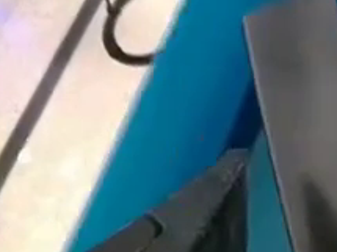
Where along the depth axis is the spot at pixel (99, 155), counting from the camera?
Roughly 1382 mm from the viewpoint.
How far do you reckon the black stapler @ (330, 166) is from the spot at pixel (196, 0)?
roughly 70 mm
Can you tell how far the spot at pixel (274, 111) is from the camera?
The camera is 132 mm from the spot at pixel (274, 111).
